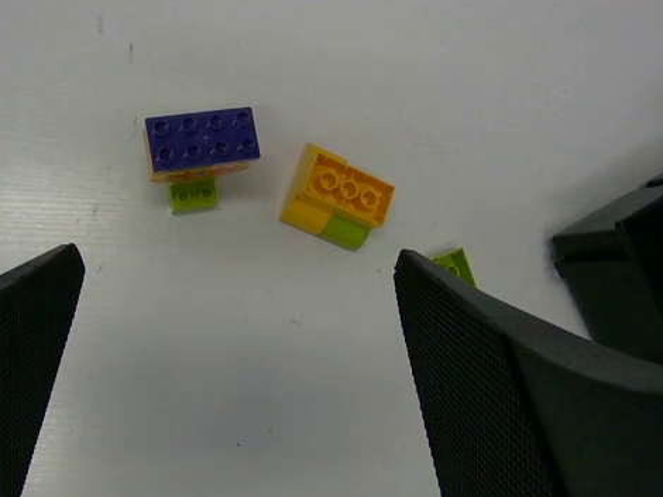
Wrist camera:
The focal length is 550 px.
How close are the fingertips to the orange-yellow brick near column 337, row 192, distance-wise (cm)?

Roughly 24.4 centimeters

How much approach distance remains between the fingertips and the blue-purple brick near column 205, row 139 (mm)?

Roughly 143 millimeters

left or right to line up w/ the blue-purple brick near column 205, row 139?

Left

